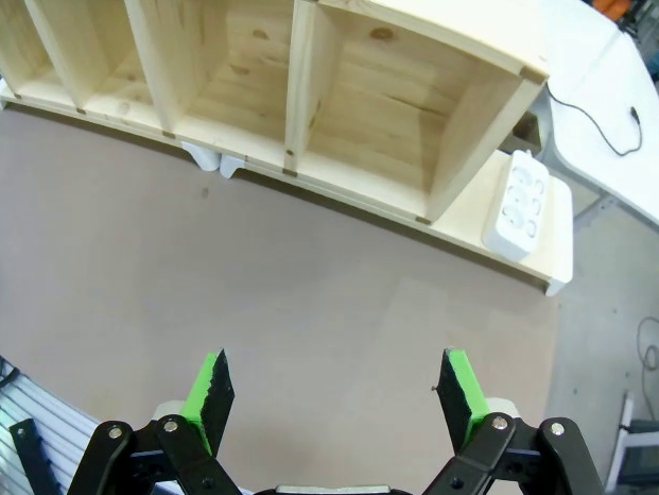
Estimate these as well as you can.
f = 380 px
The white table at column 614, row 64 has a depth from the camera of 98.7 centimetres.
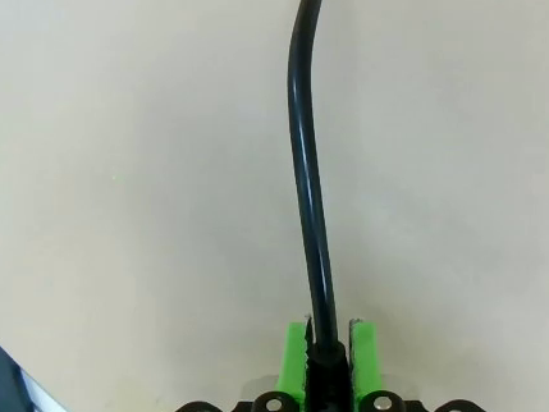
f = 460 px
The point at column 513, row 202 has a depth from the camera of 19.0 centimetres.
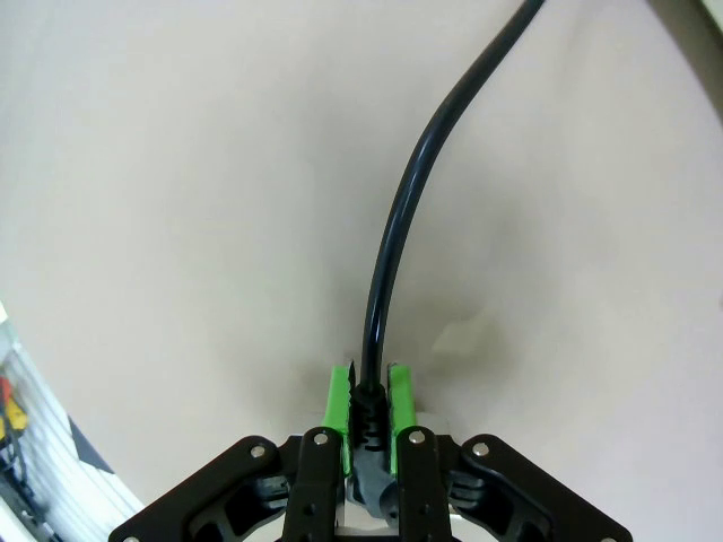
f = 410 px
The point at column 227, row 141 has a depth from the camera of 15.9 centimetres.
